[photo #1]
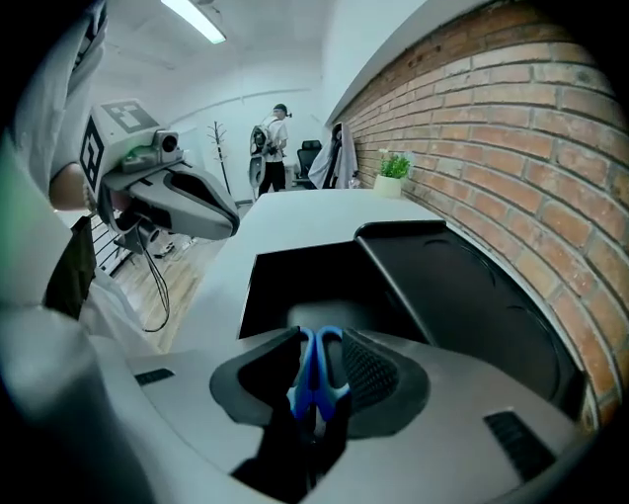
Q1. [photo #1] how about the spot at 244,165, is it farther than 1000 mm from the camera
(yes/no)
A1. yes

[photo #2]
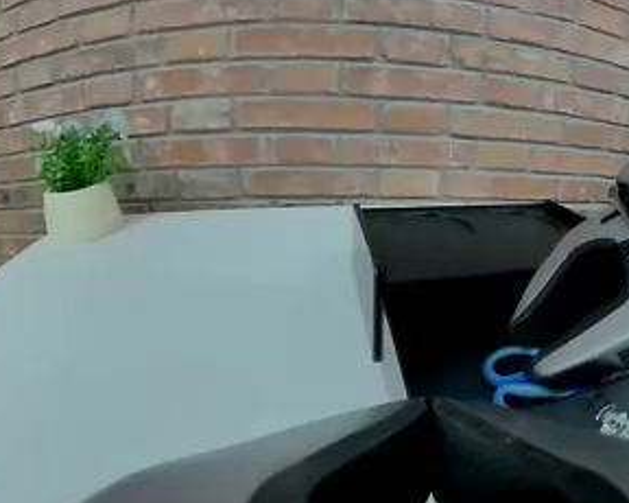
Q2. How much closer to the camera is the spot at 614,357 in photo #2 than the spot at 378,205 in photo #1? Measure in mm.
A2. 342

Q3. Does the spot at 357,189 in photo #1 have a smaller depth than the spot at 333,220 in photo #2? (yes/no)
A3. no

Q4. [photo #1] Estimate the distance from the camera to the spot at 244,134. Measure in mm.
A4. 2161

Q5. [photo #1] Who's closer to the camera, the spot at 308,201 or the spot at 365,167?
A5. spot at 308,201

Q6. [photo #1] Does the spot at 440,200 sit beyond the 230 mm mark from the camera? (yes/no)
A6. yes

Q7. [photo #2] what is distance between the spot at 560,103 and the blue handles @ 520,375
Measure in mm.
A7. 575

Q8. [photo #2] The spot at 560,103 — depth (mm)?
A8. 472

